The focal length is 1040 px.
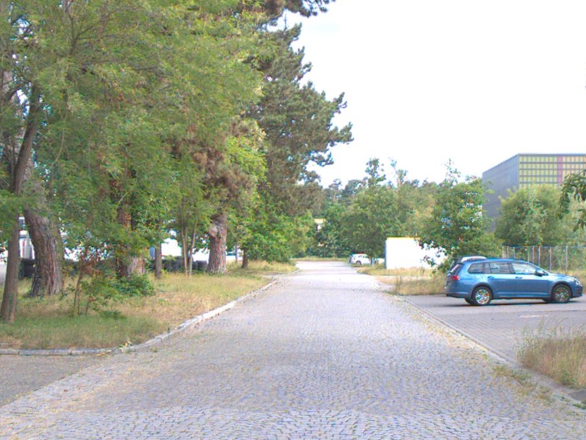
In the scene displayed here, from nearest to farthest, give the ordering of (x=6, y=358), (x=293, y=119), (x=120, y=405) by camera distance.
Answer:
(x=120, y=405) → (x=6, y=358) → (x=293, y=119)

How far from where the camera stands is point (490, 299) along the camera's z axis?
34.0 m

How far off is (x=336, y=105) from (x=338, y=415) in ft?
151

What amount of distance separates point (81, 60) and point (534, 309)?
61.9 feet

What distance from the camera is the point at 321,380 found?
42.3ft

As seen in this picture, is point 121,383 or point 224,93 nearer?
point 121,383

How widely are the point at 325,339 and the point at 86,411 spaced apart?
29.8ft

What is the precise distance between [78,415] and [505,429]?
4209 millimetres

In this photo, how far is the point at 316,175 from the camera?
59.0 meters

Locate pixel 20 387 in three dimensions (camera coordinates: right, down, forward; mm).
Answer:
(-3359, 1955, 12716)

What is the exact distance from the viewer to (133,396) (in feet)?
38.7

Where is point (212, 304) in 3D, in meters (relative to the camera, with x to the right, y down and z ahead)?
(-2.28, 2.31, 29.48)

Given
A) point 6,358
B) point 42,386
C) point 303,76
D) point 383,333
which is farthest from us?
point 303,76

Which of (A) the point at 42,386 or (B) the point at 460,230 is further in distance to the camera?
(B) the point at 460,230

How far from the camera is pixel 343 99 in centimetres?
5566

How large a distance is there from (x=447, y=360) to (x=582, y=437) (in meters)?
6.89

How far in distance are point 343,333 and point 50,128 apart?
7210 mm

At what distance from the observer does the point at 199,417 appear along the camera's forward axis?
9.77m

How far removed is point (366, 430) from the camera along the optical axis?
30.2ft

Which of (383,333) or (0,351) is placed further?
(383,333)

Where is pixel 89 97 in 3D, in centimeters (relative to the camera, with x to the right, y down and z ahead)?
(-328, -189, 1682)

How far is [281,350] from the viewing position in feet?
56.9

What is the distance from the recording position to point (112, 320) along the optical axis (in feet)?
66.6
